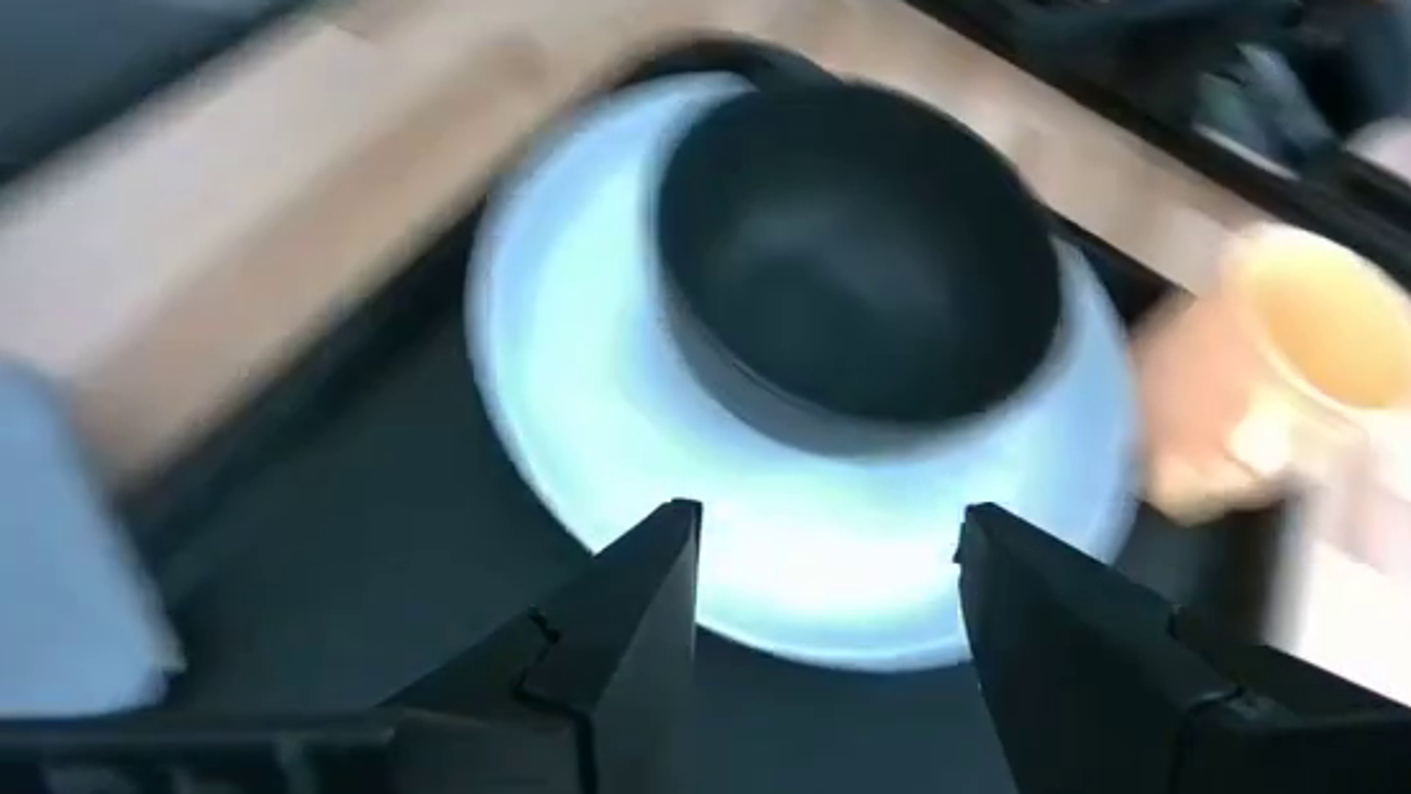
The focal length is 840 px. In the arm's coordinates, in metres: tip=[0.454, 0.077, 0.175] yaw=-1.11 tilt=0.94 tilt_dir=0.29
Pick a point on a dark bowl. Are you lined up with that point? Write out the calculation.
Dark bowl: at (856, 231)
Where the gripper would land if lowered vertically: (668, 773)
Error right in the image ≈ 0.053 m
Error up in the image ≈ 0.190 m
Image right, in the arm's axes = (cos(yaw), sin(yaw)) = (cos(-1.11), sin(-1.11)) = (0.445, -0.896)
Image up, in the arm's axes = (-sin(yaw), cos(yaw)) = (0.896, 0.445)
Move = error right * image right + error up * image up = 0.053 * (0.445, -0.896) + 0.190 * (0.896, 0.445) = (0.194, 0.037) m
Target = tip + move = (0.454, 0.077) + (0.194, 0.037) = (0.648, 0.114) m
Distance to move = sqrt(0.194^2 + 0.037^2) = 0.197 m
Lined up (within 0.02 m)? 0.197 >= 0.02, so no
